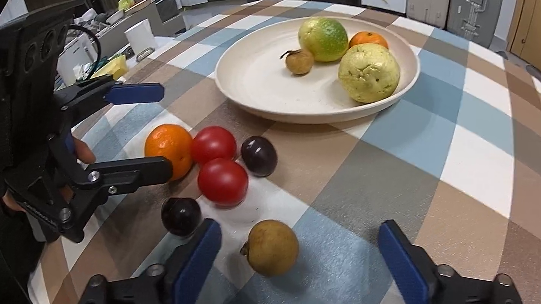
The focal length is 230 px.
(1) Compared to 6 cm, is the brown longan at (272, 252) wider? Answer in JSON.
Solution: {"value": false}
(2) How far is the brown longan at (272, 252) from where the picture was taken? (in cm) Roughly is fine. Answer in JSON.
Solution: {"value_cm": 10}
